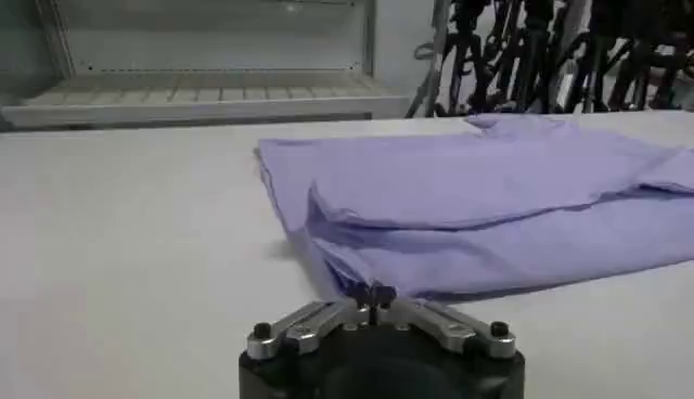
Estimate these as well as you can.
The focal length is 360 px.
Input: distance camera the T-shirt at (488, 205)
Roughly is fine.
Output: 336 millimetres
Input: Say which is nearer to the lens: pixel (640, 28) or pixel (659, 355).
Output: Pixel (659, 355)
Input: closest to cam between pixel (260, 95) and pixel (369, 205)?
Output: Pixel (369, 205)
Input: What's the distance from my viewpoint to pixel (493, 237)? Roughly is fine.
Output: 284 millimetres
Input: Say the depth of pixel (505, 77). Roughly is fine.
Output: 1163 millimetres
